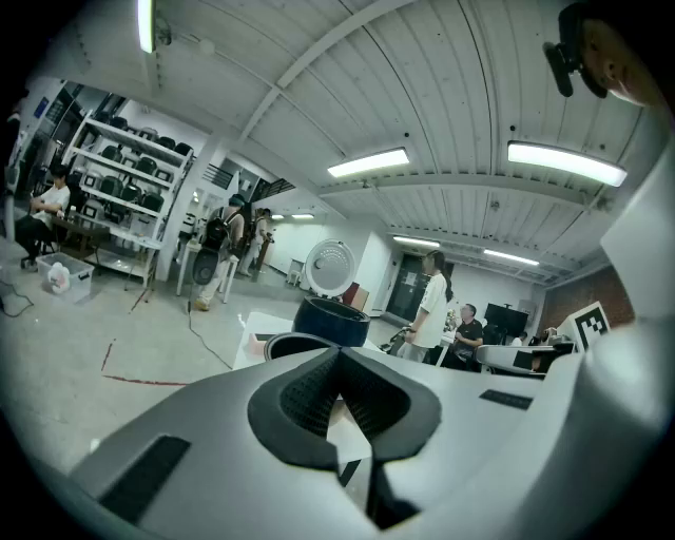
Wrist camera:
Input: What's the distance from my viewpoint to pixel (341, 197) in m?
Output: Around 3.70 metres.
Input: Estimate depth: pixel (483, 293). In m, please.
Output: It's roughly 3.76 metres from the lens.
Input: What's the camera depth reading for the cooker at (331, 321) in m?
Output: Looks like 0.48 metres.
